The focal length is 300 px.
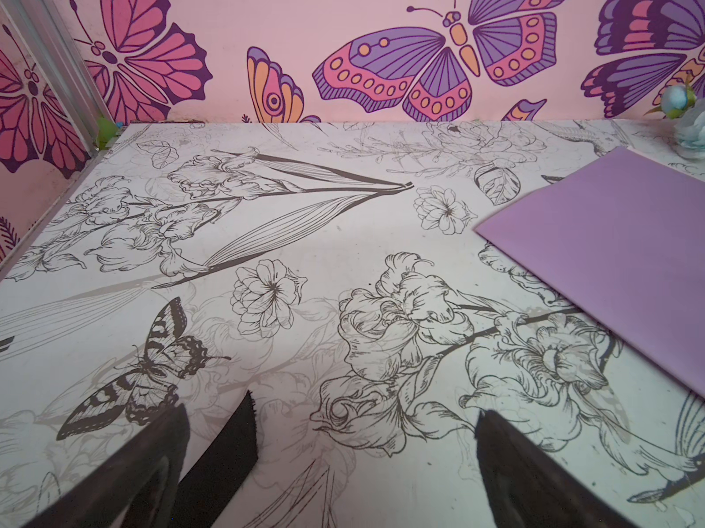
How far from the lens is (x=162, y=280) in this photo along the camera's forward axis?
0.705ft

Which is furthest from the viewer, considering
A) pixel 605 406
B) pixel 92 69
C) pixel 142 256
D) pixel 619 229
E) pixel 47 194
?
pixel 92 69

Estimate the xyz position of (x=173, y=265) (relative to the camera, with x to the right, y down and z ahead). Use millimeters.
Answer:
(-142, 1, 224)

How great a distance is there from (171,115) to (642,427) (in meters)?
0.537

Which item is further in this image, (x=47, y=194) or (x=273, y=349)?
(x=47, y=194)

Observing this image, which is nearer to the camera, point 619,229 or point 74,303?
point 74,303

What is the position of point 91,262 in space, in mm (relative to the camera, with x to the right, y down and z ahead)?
(-207, -1, 220)

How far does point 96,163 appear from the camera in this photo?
30.4 centimetres

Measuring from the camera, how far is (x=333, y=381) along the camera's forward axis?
0.589ft

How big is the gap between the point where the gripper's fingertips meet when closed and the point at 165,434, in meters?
0.047

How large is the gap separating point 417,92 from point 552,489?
43.0 centimetres

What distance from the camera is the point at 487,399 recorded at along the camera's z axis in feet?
0.592

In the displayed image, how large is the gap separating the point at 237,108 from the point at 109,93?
0.164 metres

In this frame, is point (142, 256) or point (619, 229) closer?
point (142, 256)

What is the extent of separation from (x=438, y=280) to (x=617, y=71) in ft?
1.390

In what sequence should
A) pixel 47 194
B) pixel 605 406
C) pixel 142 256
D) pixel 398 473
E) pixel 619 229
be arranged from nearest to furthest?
pixel 398 473 < pixel 605 406 < pixel 142 256 < pixel 619 229 < pixel 47 194

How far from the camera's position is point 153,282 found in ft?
0.698

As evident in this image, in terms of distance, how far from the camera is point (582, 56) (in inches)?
15.74

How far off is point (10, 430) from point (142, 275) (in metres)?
0.106

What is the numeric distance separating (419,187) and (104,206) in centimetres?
30.4

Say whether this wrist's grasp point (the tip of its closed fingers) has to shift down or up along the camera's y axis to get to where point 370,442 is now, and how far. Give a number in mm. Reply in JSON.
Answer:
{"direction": "down", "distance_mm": 40}

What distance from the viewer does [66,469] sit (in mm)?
141

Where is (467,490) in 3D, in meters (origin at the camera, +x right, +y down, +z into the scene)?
(0.055, 0.104, 0.153)

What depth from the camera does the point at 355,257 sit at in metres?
0.242

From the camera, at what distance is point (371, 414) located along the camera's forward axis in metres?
0.170

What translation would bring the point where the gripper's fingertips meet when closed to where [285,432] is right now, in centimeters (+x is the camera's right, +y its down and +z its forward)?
(-2.9, 3.6, 6.6)

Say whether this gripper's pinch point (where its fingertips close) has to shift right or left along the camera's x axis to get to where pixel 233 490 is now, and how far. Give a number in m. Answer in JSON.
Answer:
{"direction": "left", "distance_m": 0.050}
